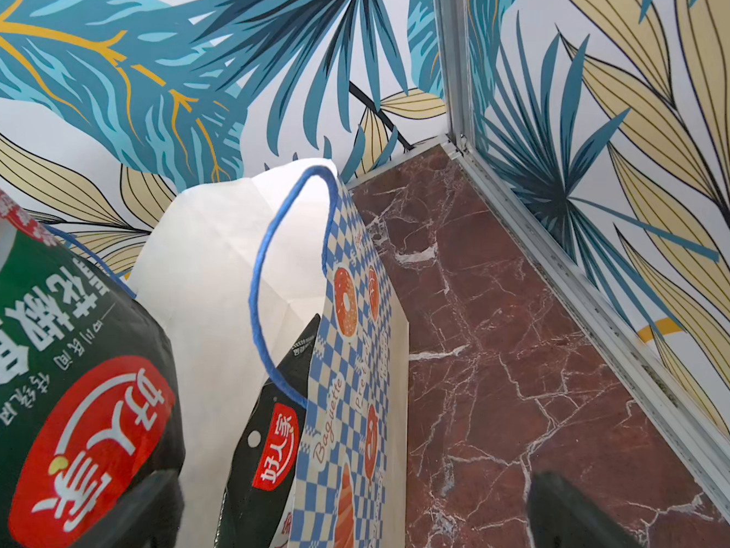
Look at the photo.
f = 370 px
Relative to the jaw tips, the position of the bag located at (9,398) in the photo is higher.
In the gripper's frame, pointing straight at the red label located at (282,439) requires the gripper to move down.
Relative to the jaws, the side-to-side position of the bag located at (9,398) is 129 mm to the left.
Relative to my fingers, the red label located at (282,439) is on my left.
